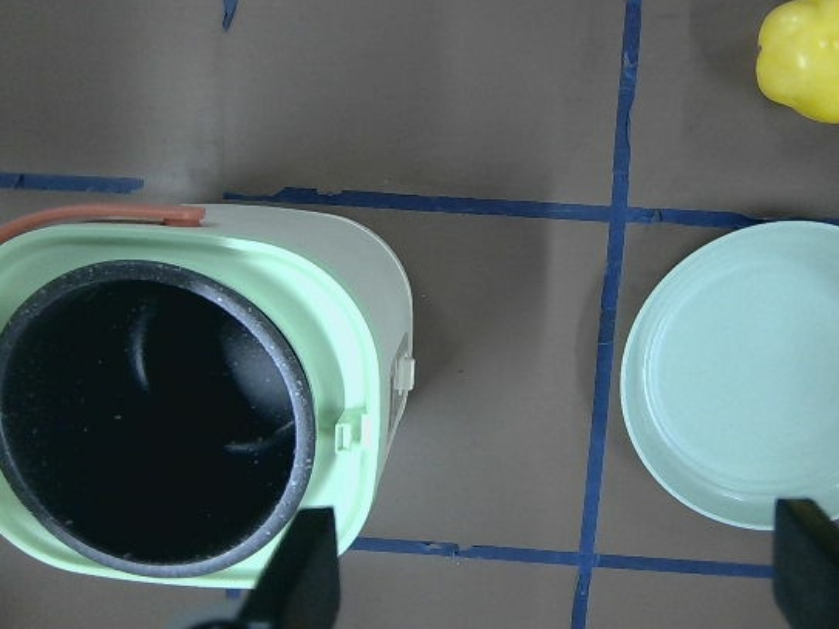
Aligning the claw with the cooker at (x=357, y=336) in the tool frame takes 7.1 cm left and 1.3 cm up.
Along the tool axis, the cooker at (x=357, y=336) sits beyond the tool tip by 14.0 cm.
